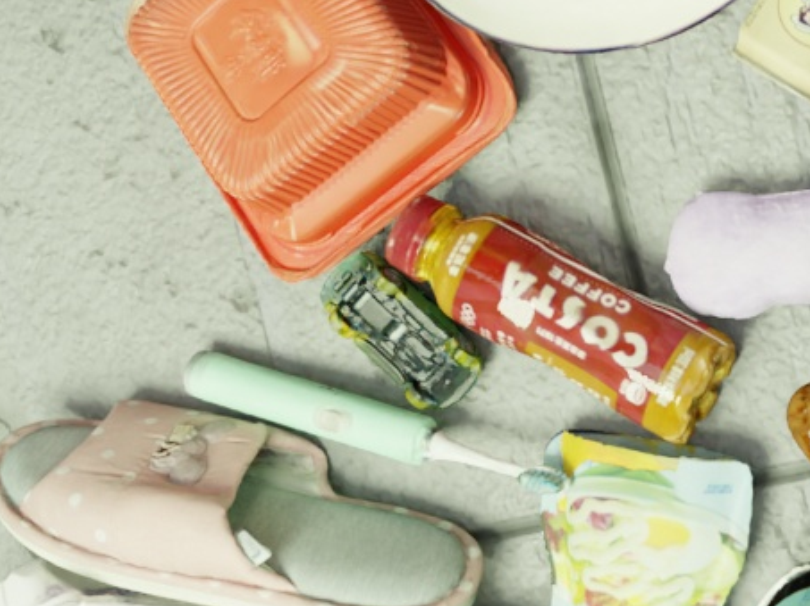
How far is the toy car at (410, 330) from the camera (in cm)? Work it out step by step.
Opposite edges: (336, 266), (466, 394)
Real size ≈ 9.3 cm
Apparent size = sqrt((466 - 336)^2 + (394 - 266)^2) = 182 px
Focal length ≈ 1640 px
Depth = focal length * real size / apparent size = 1640 * 9.3 / 182 = 83.8 cm
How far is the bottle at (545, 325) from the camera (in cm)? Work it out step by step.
Opposite edges: (395, 219), (716, 400)
Real size ≈ 17.9 cm
Apparent size = sqrt((716 - 395)^2 + (400 - 219)^2) = 369 px
Depth = focal length * real size / apparent size = 1640 * 17.9 / 369 = 79.6 cm
